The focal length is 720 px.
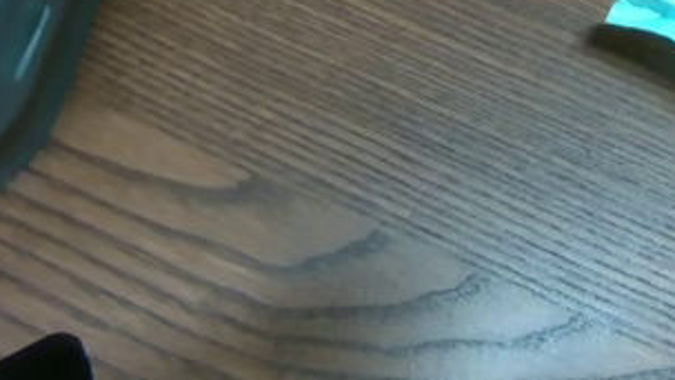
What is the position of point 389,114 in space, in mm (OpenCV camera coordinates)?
(16, -23, 218)

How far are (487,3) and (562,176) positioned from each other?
6.2 centimetres

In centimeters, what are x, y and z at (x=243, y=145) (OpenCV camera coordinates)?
(-2.7, -1.3, 21.9)

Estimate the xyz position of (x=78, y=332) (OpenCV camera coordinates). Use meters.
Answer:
(-0.067, 0.037, 0.209)

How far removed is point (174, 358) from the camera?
0.206 m

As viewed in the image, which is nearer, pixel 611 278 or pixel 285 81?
pixel 611 278

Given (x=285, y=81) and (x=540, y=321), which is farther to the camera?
(x=285, y=81)

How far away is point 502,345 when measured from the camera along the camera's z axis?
0.199 meters

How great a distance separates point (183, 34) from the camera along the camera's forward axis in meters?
0.229

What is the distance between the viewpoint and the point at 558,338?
0.198 m

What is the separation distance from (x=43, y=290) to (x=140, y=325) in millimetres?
29

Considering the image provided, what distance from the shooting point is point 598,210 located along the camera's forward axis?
206mm

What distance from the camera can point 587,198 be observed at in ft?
0.679

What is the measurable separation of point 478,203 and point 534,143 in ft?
0.084

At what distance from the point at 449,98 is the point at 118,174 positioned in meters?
0.098

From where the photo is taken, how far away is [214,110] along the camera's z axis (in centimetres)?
22.2

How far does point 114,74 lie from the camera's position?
227 millimetres

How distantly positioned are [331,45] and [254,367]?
9.6 cm

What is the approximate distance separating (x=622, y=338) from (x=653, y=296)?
0.051ft

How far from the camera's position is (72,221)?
0.217 meters

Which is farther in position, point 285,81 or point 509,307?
point 285,81
